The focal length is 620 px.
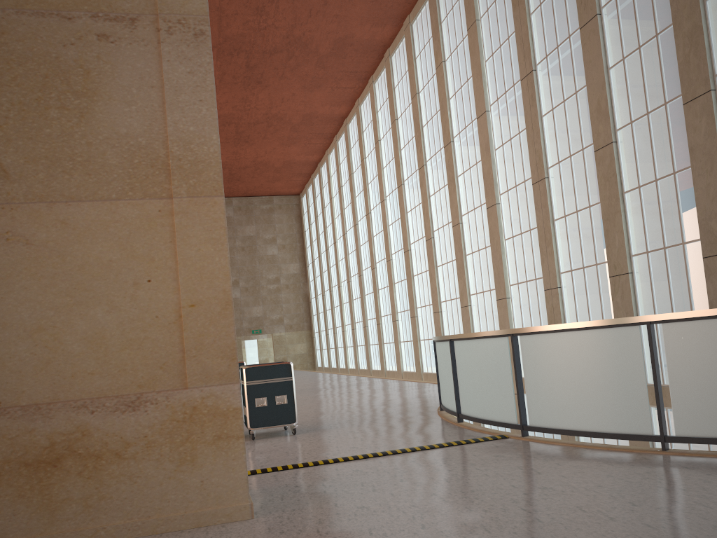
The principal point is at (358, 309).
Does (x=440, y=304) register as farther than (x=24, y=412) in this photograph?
Yes

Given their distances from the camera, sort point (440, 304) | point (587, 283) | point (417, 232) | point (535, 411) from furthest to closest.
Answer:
point (417, 232)
point (440, 304)
point (587, 283)
point (535, 411)

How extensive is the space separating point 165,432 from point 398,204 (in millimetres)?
28603

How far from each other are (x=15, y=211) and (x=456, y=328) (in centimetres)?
2276

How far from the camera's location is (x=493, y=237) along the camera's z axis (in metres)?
23.2

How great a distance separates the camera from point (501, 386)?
10466mm

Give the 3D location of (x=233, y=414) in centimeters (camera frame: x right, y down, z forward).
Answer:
(-135, 113, 670)

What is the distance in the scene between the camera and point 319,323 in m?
57.7

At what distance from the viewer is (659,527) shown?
5145 mm

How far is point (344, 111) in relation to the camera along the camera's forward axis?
136ft

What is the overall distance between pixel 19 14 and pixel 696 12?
43.8 ft

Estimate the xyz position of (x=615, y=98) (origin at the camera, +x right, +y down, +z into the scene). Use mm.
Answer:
(6797, -5576, 16366)

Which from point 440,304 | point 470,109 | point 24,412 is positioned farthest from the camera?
point 440,304

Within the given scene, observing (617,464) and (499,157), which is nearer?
(617,464)

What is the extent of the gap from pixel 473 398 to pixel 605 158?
9006 mm

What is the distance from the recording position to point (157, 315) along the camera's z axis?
6.62 metres

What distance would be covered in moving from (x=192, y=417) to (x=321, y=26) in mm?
27879

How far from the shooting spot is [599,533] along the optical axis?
5.14 m

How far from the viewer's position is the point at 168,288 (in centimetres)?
667

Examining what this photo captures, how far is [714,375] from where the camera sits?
7.53 metres

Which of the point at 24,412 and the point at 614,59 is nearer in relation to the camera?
the point at 24,412

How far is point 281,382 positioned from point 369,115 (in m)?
28.3

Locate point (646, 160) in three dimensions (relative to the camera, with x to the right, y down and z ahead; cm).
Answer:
(718, -373, 1545)
